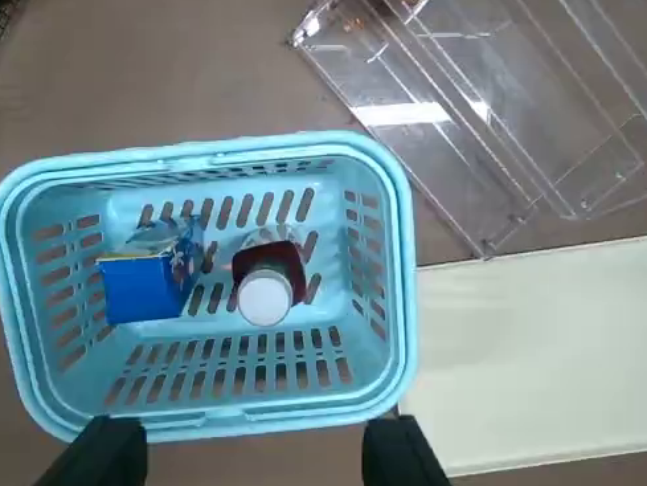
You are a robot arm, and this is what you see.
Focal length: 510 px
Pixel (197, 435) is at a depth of 0.399 m.
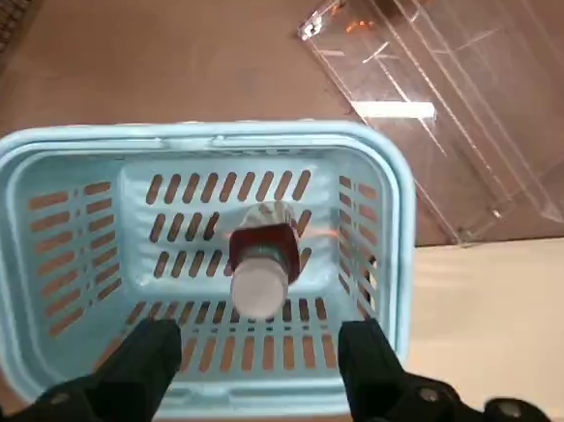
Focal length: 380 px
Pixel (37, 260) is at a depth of 0.311 m.
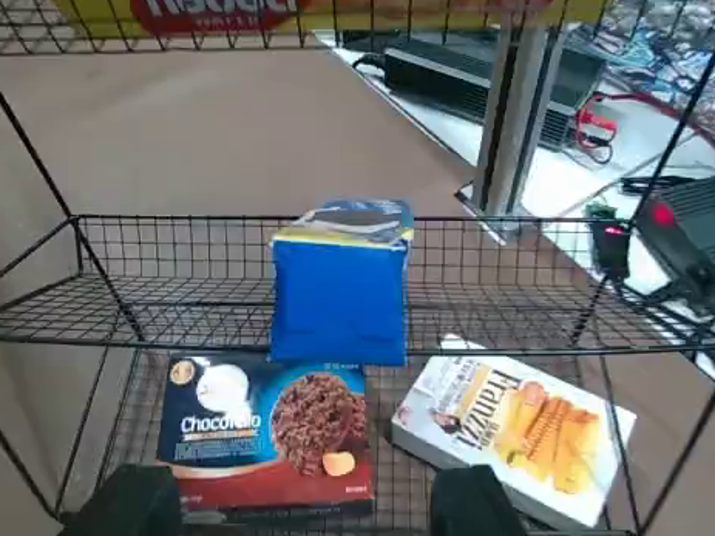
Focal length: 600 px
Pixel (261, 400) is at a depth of 0.446 m.
